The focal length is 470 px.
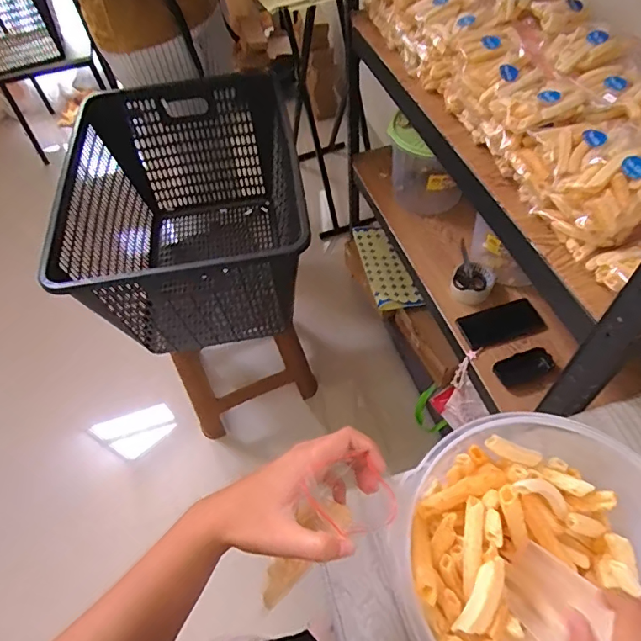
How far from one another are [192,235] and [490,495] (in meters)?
1.107

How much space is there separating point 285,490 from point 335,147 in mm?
2187

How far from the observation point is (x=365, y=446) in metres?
0.335

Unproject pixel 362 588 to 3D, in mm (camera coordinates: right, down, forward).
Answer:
(44, 285, 500)

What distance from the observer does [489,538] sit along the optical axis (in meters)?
0.354

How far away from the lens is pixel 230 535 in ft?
1.025

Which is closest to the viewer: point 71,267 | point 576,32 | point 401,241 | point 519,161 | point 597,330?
point 597,330

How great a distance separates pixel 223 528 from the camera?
31.7cm

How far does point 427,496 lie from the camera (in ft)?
1.290

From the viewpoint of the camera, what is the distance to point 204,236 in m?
1.307

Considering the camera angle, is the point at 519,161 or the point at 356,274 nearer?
the point at 519,161

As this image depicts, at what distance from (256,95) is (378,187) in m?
0.401

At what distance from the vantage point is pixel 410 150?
1145mm

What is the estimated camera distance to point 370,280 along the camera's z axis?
4.759 feet

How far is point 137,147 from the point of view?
3.863 ft

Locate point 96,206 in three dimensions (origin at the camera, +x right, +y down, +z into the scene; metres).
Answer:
(-0.487, -0.248, 1.022)

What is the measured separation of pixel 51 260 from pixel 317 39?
1.895 m

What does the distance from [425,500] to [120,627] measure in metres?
0.241

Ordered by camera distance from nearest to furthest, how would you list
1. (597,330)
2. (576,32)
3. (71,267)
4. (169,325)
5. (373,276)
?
1. (597,330)
2. (576,32)
3. (71,267)
4. (169,325)
5. (373,276)

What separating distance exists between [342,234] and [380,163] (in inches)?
22.42

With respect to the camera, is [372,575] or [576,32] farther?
[576,32]

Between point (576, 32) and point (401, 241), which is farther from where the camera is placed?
point (401, 241)

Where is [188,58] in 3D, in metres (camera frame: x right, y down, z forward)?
(-0.366, -0.725, 1.300)
